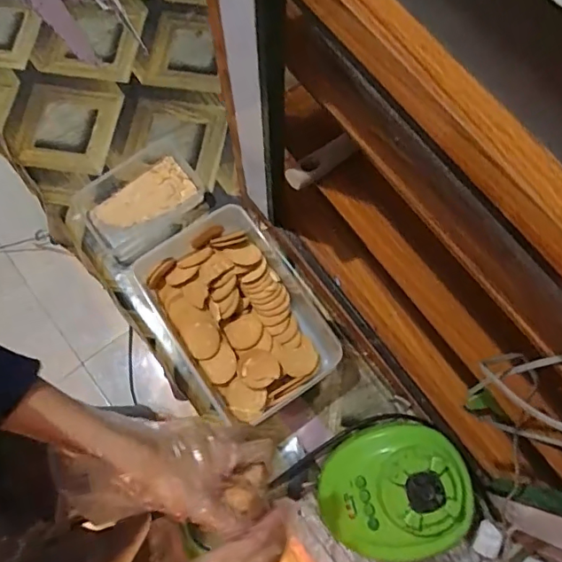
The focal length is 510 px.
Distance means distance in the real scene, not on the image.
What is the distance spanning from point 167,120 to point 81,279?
2.277ft

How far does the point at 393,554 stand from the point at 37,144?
91.9 centimetres

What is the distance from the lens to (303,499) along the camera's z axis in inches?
29.97

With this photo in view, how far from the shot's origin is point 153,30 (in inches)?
40.05

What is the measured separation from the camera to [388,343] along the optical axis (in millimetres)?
807

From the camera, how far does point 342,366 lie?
2.684ft

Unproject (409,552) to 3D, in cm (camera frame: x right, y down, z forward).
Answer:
(17.0, 36.1, 67.2)

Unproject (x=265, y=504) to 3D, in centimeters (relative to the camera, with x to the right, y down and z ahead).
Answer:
(-1.5, 21.8, 49.4)

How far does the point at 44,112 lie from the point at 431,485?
92.2cm

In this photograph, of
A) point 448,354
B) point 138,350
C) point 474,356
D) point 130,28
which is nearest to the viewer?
point 474,356

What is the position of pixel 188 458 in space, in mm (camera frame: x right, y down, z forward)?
(-81, 156, 444)

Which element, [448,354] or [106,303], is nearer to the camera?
[448,354]

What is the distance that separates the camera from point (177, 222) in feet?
2.952

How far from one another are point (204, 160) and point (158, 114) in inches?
5.01

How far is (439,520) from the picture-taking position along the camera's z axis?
644mm

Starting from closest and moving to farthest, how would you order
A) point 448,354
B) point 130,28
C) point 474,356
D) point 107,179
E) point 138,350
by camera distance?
1. point 474,356
2. point 448,354
3. point 107,179
4. point 130,28
5. point 138,350

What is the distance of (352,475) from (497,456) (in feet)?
0.746

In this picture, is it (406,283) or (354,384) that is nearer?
(406,283)

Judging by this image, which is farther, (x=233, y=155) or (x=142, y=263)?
(x=233, y=155)

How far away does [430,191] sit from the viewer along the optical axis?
0.479m

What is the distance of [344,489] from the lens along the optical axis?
70.6 centimetres

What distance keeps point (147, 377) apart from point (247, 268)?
639mm

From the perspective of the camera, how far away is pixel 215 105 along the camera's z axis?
0.972 meters
